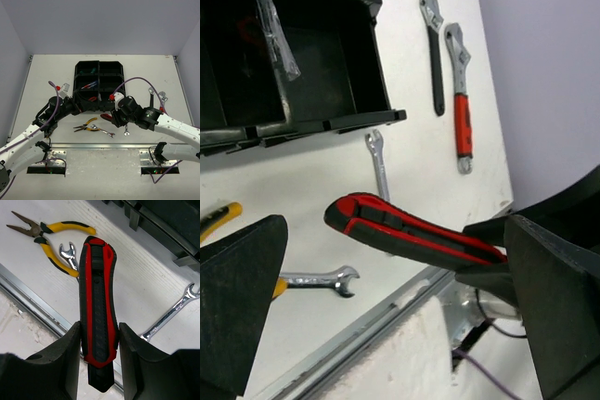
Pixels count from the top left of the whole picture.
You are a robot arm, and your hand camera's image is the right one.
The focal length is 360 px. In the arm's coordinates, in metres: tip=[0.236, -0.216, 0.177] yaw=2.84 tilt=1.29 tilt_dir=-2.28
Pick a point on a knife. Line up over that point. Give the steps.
Knife: pixel (406, 237)
Going straight down, the gripper lands at: (201, 234)
Error right in the picture ≈ 0.093 m
Error up in the picture ≈ -0.002 m
Picture right, in the arm's axes = (cos(yaw), sin(yaw)) = (cos(2.84), sin(2.84)) = (-0.955, 0.297)
Picture up, in the arm's axes = (-sin(yaw), cos(yaw)) = (-0.297, -0.955)
Move = error right × picture right + error up × picture up = 0.093 × (-0.955, 0.297) + (-0.002) × (-0.297, -0.955) = (-0.088, 0.030) m
Goal = tip + move = (0.236, -0.216) + (-0.088, 0.030) = (0.148, -0.186) m
Distance to move = √((-0.088)² + 0.030²) = 0.093 m
Lined up before the move (within 0.02 m)? 0.093 ≥ 0.02, so no
